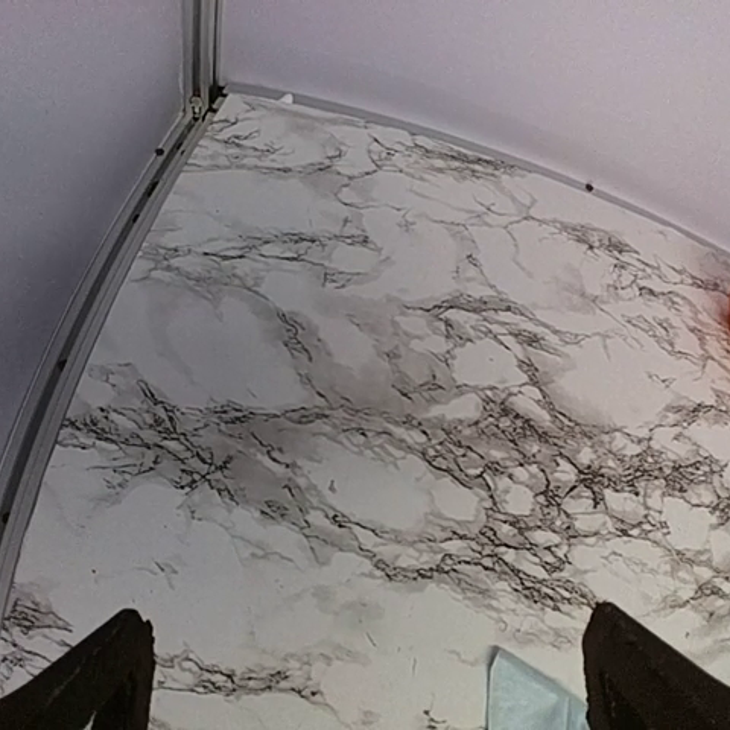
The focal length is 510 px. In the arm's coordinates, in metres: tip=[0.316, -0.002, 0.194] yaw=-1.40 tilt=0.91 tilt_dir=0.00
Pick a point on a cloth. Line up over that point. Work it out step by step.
Cloth: at (526, 700)
Going straight down, the gripper lands at: (295, 624)
Gap right in the image ≈ 0.140 m
Gap up in the image ≈ -0.056 m
Image right, in the arm's axes = (cos(yaw), sin(yaw)) = (cos(-1.40), sin(-1.40)) = (0.170, -0.985)
Image up, in the arm's axes = (-sin(yaw), cos(yaw)) = (0.985, 0.170)
Move = gap right × image right + gap up × image up = 0.140 × (0.170, -0.985) + (-0.056) × (0.985, 0.170) = (-0.031, -0.147) m
Goal = tip + move = (0.316, -0.002) + (-0.031, -0.147) = (0.285, -0.149) m
Distance to move = √((-0.031)² + (-0.147)²) = 0.150 m
Lined up before the move (within 0.02 m)? 0.150 ≥ 0.02, so no
